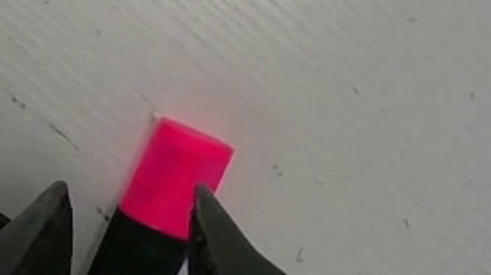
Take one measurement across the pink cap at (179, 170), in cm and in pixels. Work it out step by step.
Physical size: about 3.5 cm
Opposite edges: (152, 229), (199, 130)
Apparent size = sqrt((199 - 152)^2 + (229 - 130)^2) = 110 px
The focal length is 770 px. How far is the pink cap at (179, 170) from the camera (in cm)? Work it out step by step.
Depth = focal length * physical size / apparent size = 770 * 3.5 / 110 = 24.5 cm
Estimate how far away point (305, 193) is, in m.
0.26
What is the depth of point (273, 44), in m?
0.25
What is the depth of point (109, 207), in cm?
25.4
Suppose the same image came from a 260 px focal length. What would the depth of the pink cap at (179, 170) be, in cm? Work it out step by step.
Depth = focal length * physical size / apparent size = 260 * 3.5 / 110 = 8.3 cm
